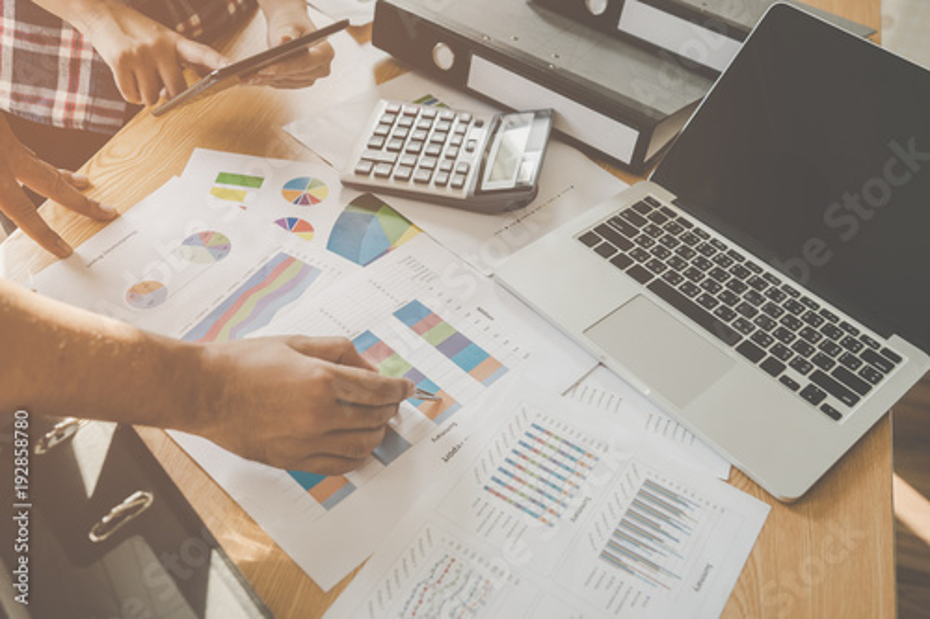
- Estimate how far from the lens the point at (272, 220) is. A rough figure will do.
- Approximately 76cm
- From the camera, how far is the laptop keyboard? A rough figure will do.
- Approximately 69cm
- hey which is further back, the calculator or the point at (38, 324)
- The calculator
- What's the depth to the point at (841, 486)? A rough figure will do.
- Approximately 63cm
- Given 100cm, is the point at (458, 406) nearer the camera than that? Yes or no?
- Yes
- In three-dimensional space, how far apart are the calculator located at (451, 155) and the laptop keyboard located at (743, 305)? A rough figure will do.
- Approximately 27cm
